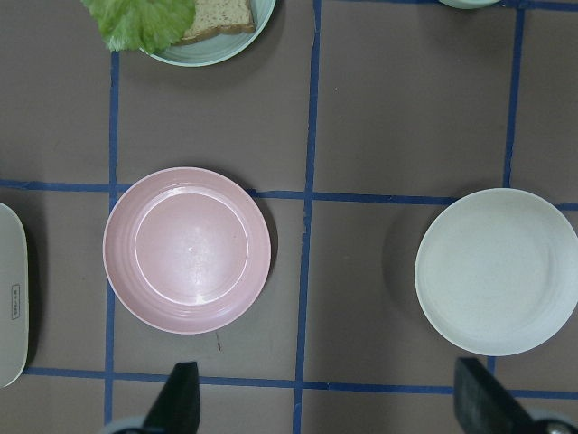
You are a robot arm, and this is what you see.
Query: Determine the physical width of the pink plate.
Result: 20.2 cm wide.
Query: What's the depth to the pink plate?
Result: Approximately 52.4 cm.
